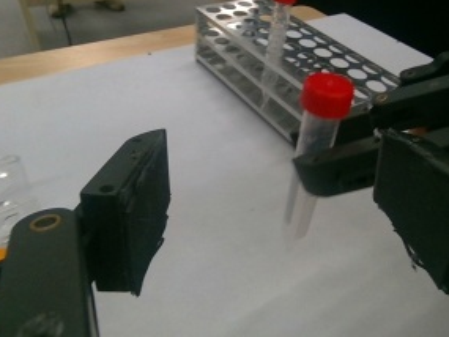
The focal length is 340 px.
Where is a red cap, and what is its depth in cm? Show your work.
Position in the image: (326, 96)
Opposite edges: (302, 90), (352, 100)
Span in pixels = √((352 - 302)² + (100 - 90)²) = 51 px
Physical span ≈ 2.0 cm
Distance = focal length × physical span / span in pixels = 340 × 2.0 / 51 = 13.3 cm
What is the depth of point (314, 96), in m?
0.139
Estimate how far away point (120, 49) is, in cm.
50.2
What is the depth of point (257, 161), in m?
0.334
